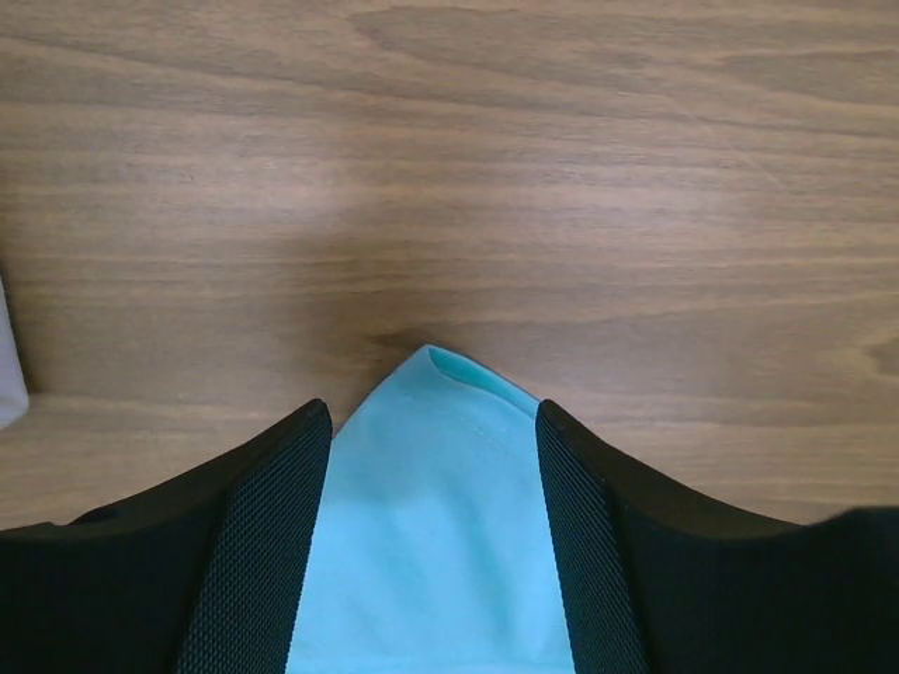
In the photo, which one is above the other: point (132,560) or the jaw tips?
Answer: The jaw tips.
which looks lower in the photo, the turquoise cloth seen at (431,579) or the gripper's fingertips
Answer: The turquoise cloth seen at (431,579).
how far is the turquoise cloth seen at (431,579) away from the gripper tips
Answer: Roughly 9.8 cm.
